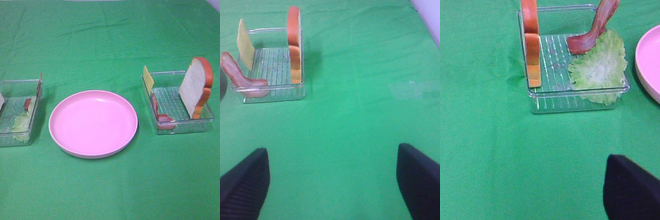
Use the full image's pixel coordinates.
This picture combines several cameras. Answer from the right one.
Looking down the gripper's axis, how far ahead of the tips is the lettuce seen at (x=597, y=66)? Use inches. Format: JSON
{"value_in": 14.4}
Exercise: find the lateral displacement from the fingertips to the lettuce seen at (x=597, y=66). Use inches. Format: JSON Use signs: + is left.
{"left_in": -5.5}
